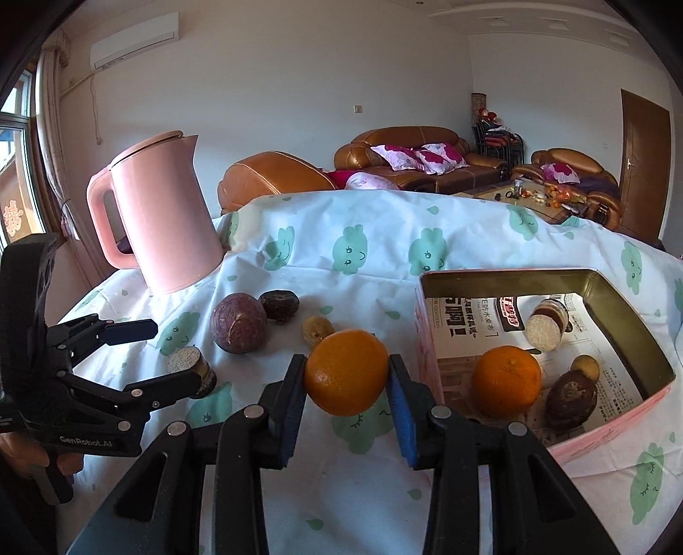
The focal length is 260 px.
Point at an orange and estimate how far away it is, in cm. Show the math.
Pixel: (347, 372)
Edge pixels: (322, 409), (372, 334)
Apparent size = √((372 − 322)² + (409 − 334)²) = 90 px
True size ≈ 3.9 cm
Distance from the camera = focal length × true size / apparent size = 260 × 3.9 / 90 = 11.3 cm
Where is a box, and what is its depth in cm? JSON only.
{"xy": [504, 278], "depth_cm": 19.4}
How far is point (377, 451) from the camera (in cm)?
13.3
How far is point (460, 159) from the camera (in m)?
2.576
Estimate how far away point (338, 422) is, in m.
0.153
